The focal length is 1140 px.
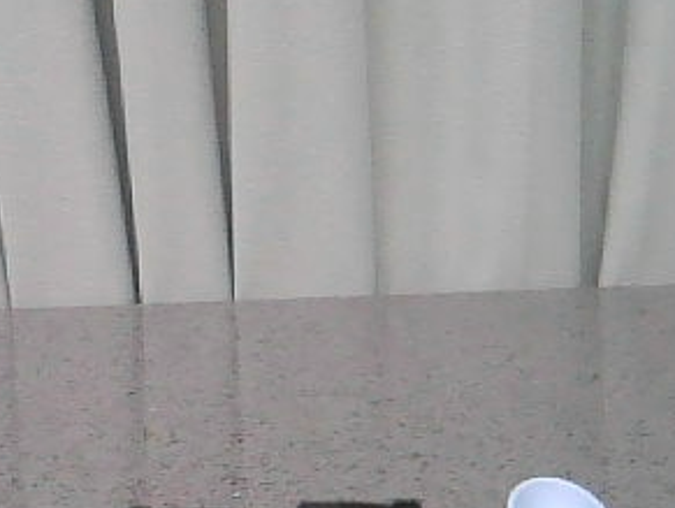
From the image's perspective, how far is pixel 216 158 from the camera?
2.332 feet

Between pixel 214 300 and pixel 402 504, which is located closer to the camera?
pixel 402 504

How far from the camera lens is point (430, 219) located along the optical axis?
752mm

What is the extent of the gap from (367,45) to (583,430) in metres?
0.301

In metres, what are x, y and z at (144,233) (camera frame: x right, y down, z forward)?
(-0.121, -0.013, 0.718)

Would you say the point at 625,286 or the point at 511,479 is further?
the point at 625,286

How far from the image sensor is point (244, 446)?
51.4cm

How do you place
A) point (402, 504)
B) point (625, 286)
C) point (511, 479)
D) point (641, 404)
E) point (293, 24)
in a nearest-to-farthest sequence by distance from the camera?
1. point (402, 504)
2. point (511, 479)
3. point (641, 404)
4. point (293, 24)
5. point (625, 286)

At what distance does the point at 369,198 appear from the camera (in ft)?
2.406

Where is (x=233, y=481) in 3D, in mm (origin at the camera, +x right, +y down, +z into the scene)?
(-44, 96, 479)

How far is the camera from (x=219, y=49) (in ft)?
2.298

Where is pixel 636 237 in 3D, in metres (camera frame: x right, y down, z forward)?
(0.190, -0.010, 0.748)

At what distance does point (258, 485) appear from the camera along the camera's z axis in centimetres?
47.3

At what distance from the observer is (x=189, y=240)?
28.44 inches

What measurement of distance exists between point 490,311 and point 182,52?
0.244 metres

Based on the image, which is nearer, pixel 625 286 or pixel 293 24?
pixel 293 24

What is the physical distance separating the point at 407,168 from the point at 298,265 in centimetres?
9.5

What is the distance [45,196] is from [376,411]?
27.6 cm

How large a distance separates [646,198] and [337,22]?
0.224m

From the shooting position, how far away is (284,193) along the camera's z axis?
2.361 ft

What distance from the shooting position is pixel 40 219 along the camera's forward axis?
0.708 m

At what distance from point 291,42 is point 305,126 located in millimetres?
51

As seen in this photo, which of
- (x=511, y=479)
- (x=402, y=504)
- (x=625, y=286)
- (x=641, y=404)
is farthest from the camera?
(x=625, y=286)
